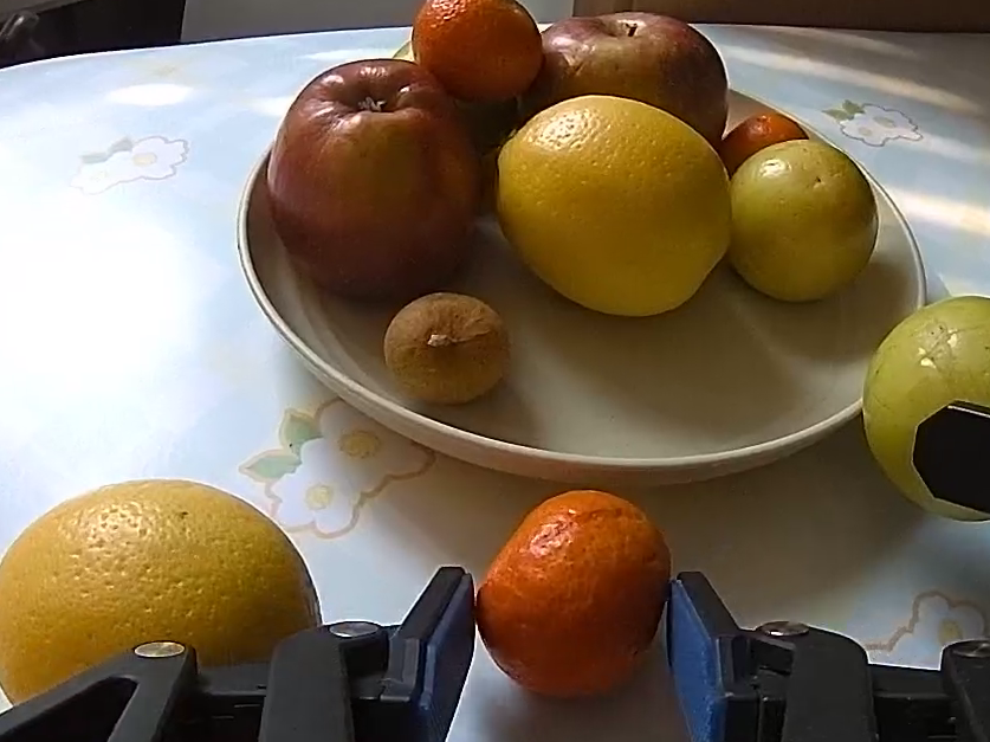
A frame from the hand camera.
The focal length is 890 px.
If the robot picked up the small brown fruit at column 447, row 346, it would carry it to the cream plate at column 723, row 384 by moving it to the right in the frame.
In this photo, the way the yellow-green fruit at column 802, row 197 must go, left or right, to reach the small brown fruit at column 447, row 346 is left.
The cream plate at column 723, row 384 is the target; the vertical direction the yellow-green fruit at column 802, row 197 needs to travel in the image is down.
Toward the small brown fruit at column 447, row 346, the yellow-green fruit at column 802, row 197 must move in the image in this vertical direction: down.
